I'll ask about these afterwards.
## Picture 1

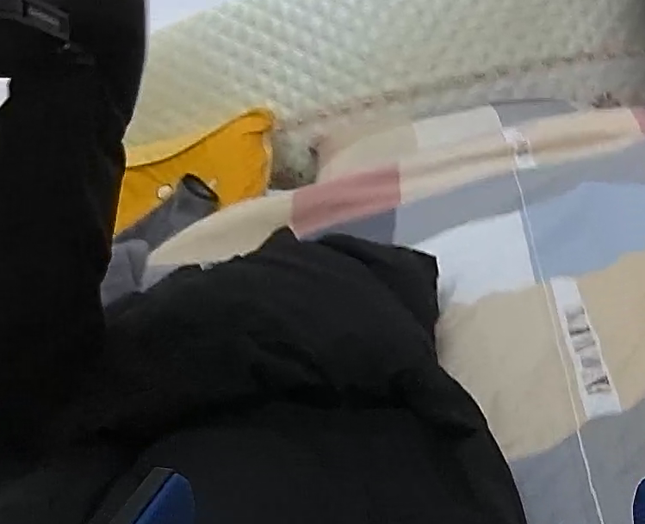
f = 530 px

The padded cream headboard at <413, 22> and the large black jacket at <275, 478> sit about 111.5 centimeters from each other.
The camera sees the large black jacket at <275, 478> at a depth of 30.8 centimeters.
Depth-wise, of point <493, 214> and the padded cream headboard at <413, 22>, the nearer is point <493, 214>.
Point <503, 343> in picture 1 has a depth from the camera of 44.8 centimeters.
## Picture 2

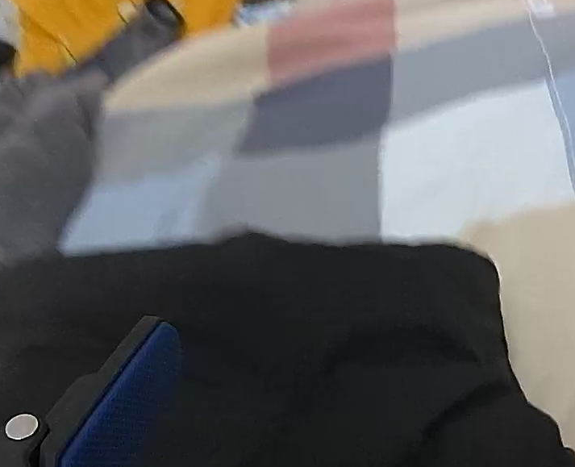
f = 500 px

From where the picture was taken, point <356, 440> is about 17.5 centimeters away.
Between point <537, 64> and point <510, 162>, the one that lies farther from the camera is point <537, 64>.
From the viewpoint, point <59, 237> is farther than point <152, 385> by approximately 45.3 centimeters.
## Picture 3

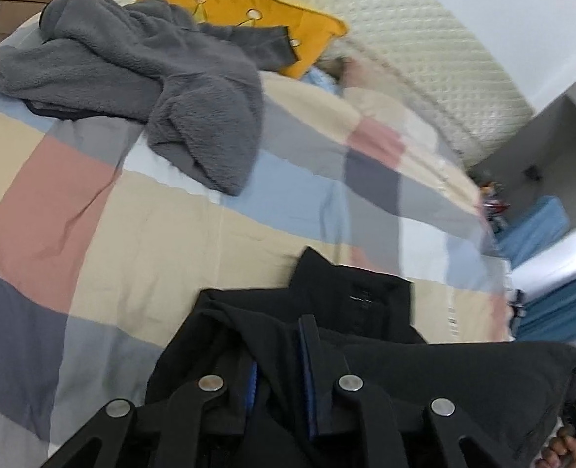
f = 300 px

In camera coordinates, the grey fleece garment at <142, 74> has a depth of 43.8 centimeters.
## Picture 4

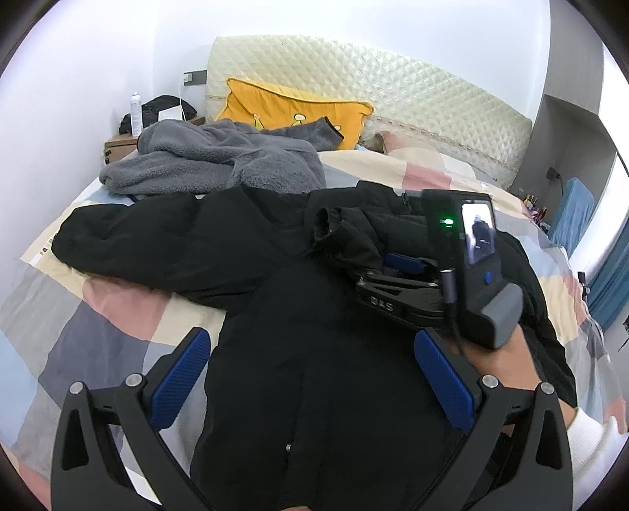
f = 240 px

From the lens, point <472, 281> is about 13.3 centimeters away.
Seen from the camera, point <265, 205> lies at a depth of 36.1 centimeters.
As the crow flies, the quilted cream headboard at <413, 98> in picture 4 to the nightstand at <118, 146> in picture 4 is 139.8 centimeters.
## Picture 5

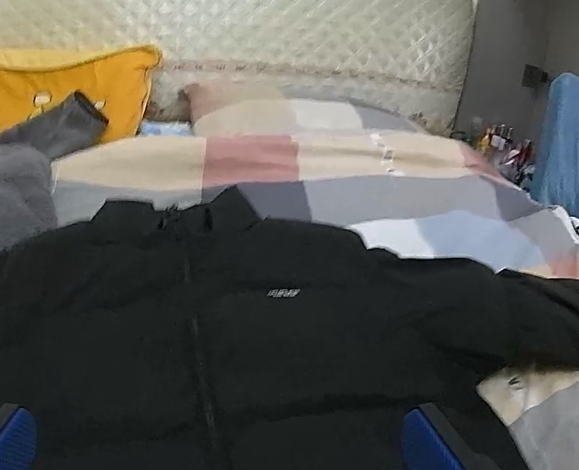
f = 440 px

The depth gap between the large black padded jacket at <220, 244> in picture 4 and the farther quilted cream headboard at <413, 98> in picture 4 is 55.6 centimeters.
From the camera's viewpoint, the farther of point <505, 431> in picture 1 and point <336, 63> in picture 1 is point <336, 63> in picture 1.
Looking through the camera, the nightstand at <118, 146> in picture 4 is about 77.9 centimeters away.
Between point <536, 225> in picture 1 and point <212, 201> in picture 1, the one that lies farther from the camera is point <212, 201> in picture 1.
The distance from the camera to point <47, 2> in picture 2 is 98.6 centimeters.
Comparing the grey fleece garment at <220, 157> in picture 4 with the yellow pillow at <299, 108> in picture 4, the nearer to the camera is the grey fleece garment.
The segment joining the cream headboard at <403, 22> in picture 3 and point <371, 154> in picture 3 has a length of 59.7 centimeters.
